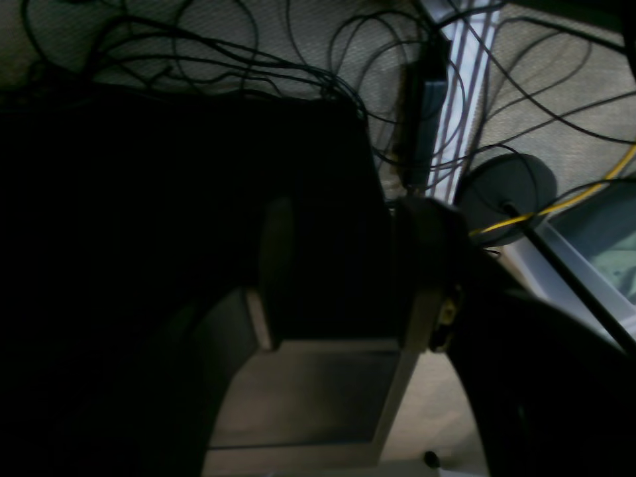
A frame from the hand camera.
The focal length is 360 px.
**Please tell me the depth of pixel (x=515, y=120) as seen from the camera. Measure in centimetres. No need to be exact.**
63

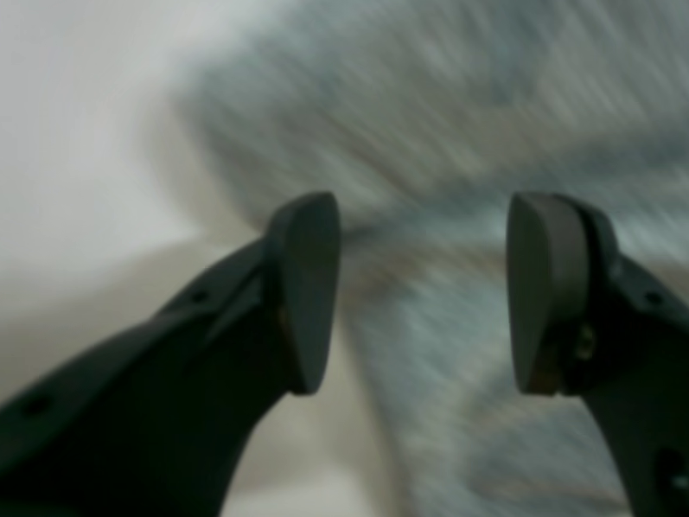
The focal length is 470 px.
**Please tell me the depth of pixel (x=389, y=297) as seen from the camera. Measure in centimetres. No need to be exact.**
17

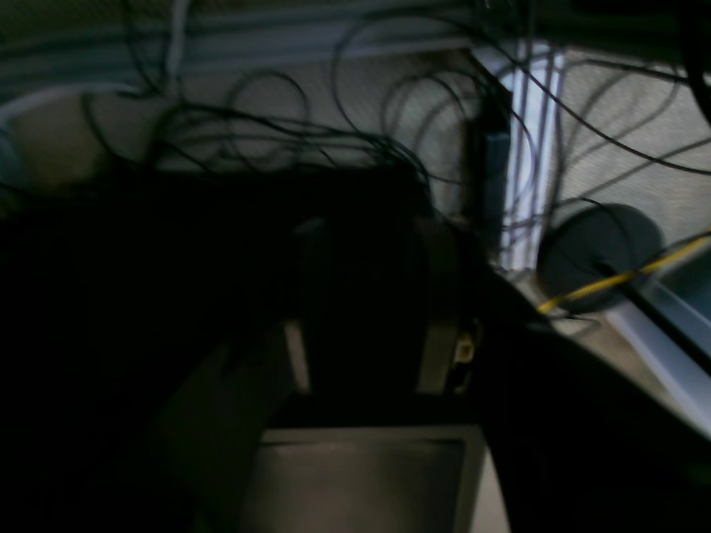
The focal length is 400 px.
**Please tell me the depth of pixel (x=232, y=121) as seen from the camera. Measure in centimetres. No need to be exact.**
62

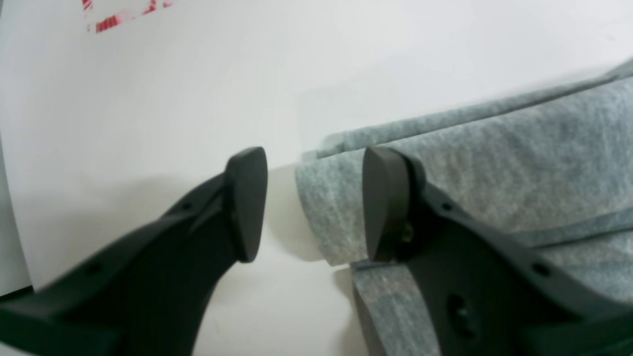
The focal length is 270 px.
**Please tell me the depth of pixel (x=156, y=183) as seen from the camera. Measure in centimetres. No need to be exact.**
21

